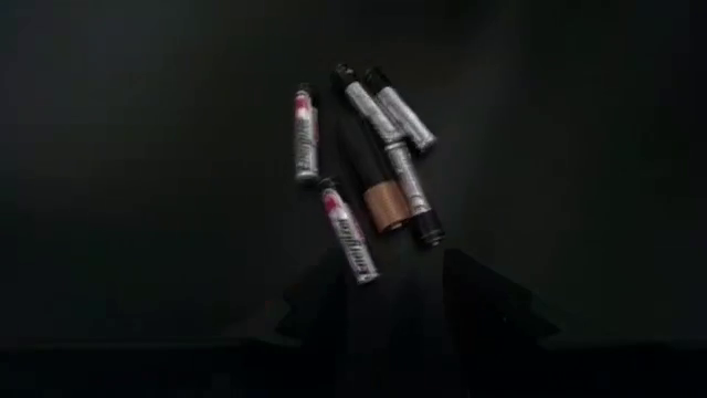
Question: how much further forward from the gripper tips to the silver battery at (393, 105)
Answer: 58 millimeters.

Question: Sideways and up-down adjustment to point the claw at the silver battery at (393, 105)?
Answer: 6 millimeters to the right, then 42 millimeters up.

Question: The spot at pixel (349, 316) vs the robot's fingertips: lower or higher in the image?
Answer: Lower.

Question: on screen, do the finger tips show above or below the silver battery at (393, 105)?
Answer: Below.

